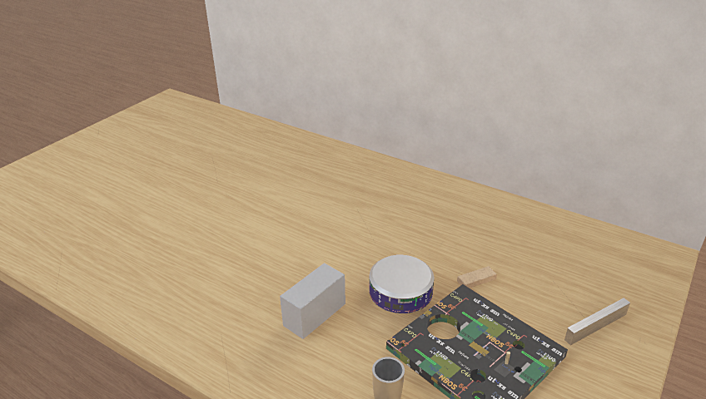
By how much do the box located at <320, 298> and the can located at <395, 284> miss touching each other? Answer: 3.4 cm
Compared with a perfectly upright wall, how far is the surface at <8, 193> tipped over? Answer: 90 degrees
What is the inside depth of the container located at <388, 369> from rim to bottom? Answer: 4.1 cm
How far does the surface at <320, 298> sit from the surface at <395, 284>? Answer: 10.0 cm
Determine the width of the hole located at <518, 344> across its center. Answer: 1.4 cm
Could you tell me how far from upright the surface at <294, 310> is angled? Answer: 1 degree
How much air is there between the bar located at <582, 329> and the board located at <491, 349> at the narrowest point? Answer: 2.0 cm
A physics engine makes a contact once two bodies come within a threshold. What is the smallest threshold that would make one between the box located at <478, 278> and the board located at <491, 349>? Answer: 0.4 cm
